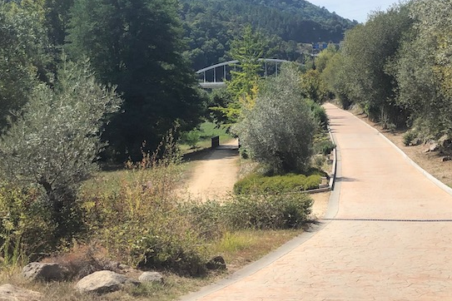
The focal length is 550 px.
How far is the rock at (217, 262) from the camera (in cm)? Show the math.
Edges: (205, 264), (226, 264)
Real size ≈ 30.0 cm
Apparent size = 226 - 205 = 21 px
Distance from the camera = focal length · real size / apparent size = 550 · 30.0 / 21 = 785.7 cm
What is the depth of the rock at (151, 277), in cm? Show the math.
Edges: (138, 277), (163, 277)
Real size ≈ 31.1 cm
Apparent size = 163 - 138 = 25 px
Distance from the camera = focal length · real size / apparent size = 550 · 31.1 / 25 = 684.2 cm
